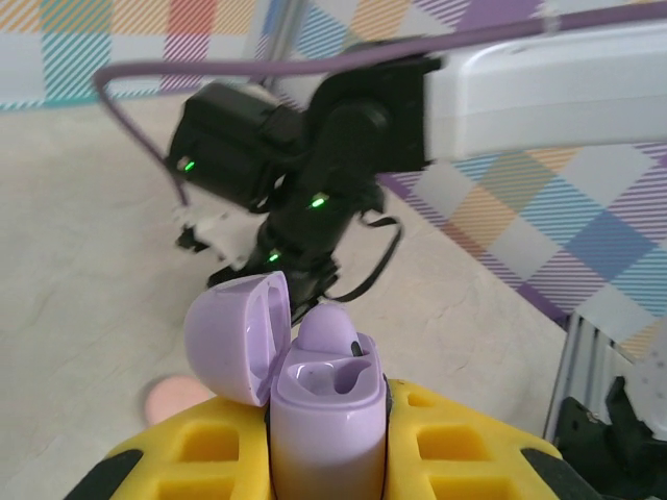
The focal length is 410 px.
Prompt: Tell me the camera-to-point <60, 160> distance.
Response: In this image, the depth of point <60, 160> is roughly 46.4 cm.

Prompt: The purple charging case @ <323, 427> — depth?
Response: Seen from the camera, the purple charging case @ <323, 427> lies at a depth of 6.1 cm.

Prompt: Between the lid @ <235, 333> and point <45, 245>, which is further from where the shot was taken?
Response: Of point <45, 245> and the lid @ <235, 333>, the one farther from the camera is point <45, 245>.

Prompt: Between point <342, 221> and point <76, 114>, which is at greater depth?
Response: Comparing point <342, 221> with point <76, 114>, the object at greater depth is point <76, 114>.

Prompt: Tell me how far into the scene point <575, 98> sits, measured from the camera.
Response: Point <575, 98> is at a depth of 19.6 cm.

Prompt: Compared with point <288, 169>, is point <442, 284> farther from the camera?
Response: Yes

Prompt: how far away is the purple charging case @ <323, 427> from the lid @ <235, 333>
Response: The purple charging case @ <323, 427> lies at a distance from the lid @ <235, 333> of about 2.0 cm.

